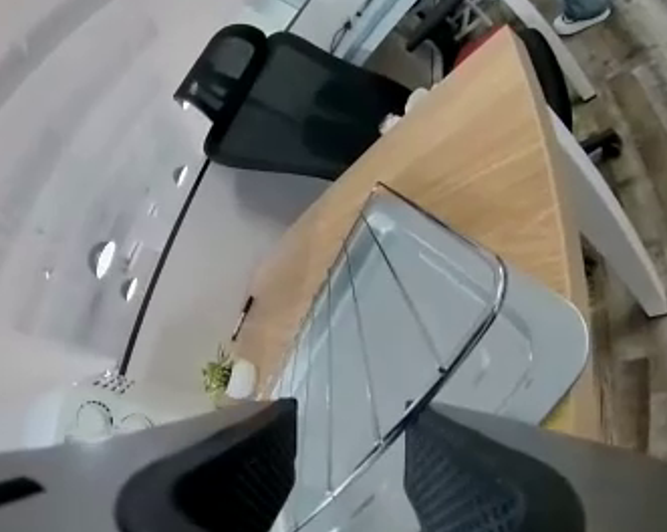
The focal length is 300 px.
far object the surface at [387, 164] vs the surface at [474, 210] - The surface at [387, 164]
depth gap the surface at [383, 162] vs the surface at [508, 389] - 8.0 inches
estimated 3D distance, the surface at [379, 7] to the surface at [474, 210] - 36.9 inches
